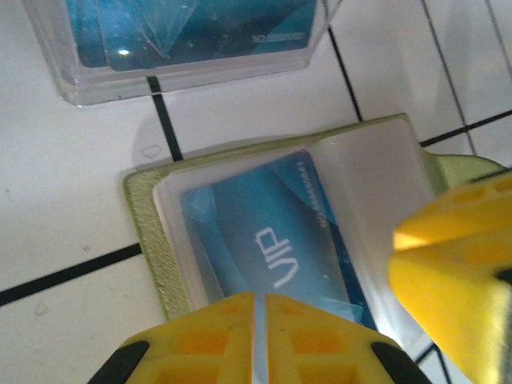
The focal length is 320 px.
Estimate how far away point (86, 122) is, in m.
0.10
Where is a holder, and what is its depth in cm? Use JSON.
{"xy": [193, 41], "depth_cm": 10.7}
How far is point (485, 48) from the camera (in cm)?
24.7
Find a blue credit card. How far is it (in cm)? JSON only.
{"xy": [264, 241], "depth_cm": 11.1}
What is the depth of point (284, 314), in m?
0.08
